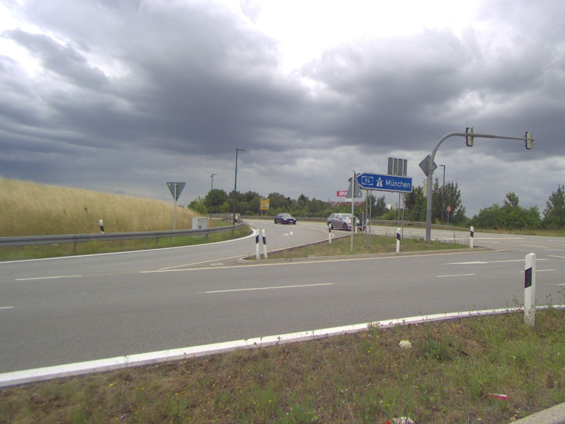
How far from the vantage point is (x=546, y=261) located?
40.2 ft

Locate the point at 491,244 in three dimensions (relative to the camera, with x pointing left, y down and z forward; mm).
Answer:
(-9808, 1487, 17647)

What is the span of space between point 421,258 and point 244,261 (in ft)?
19.7

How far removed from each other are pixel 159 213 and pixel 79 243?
8284 millimetres

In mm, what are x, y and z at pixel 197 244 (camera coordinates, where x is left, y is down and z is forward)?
(3983, 1489, 19190)

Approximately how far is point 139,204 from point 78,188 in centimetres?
543

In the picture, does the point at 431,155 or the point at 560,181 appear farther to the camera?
the point at 560,181

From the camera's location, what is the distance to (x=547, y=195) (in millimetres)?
41103

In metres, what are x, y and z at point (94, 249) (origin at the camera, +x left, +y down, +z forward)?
(7.63, 1.49, 17.04)

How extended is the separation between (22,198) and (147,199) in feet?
31.9

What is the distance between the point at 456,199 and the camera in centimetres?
4884

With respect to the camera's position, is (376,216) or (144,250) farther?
(376,216)

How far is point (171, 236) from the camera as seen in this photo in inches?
951

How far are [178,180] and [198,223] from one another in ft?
12.6

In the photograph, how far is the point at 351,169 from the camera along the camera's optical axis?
1618cm

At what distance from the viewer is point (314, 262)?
1231cm

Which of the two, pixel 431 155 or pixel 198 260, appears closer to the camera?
pixel 198 260

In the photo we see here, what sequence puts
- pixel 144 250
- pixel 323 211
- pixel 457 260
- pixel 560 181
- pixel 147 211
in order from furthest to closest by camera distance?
pixel 323 211, pixel 560 181, pixel 147 211, pixel 144 250, pixel 457 260

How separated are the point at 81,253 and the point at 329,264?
31.6 feet

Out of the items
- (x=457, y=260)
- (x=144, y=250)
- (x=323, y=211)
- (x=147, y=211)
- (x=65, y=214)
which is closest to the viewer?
(x=457, y=260)

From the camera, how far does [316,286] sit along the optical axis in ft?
27.2

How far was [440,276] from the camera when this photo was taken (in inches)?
378

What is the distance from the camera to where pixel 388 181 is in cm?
1921
